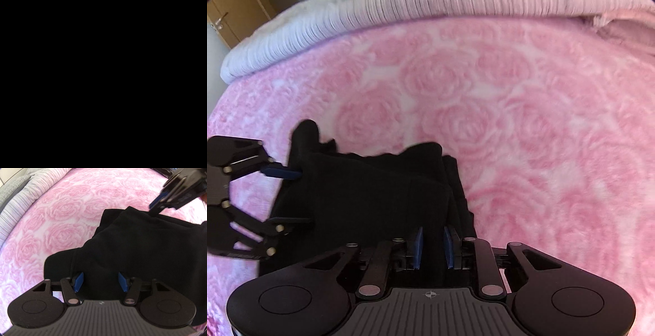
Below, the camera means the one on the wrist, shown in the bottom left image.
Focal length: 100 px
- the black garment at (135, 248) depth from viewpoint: 17.2 cm
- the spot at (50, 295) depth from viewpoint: 6.3 cm
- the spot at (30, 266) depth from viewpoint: 22.6 cm
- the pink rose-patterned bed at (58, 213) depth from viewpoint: 29.7 cm
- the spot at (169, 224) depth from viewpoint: 17.2 cm
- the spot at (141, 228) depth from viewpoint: 18.3 cm
